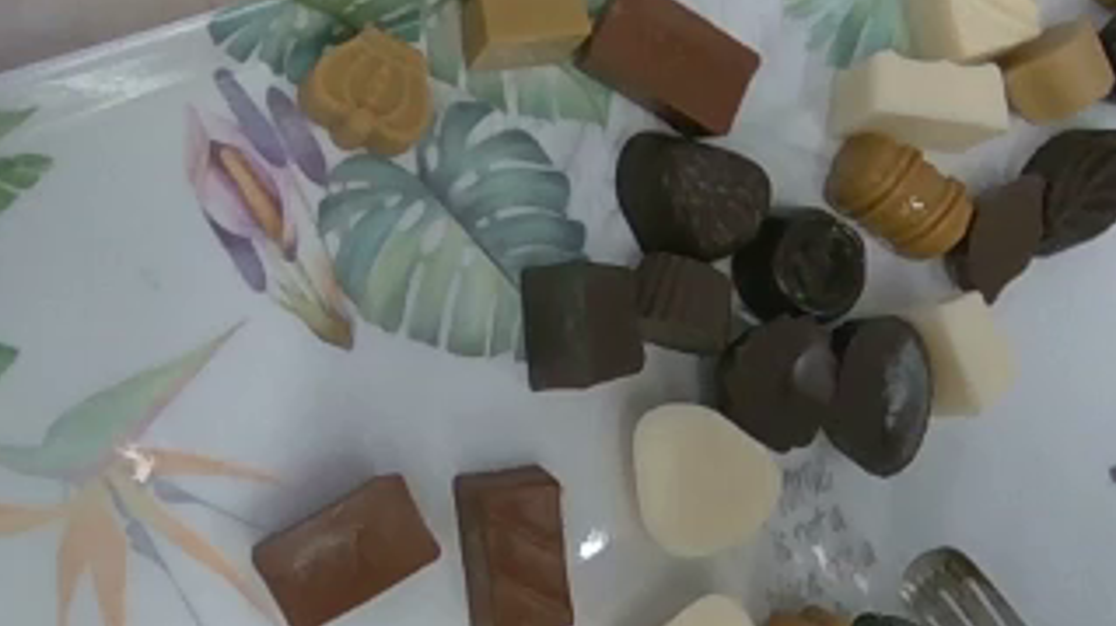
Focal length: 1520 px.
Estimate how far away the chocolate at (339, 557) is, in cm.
31.3
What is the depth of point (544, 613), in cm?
32.9
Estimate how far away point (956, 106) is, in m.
0.342
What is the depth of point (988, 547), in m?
0.372
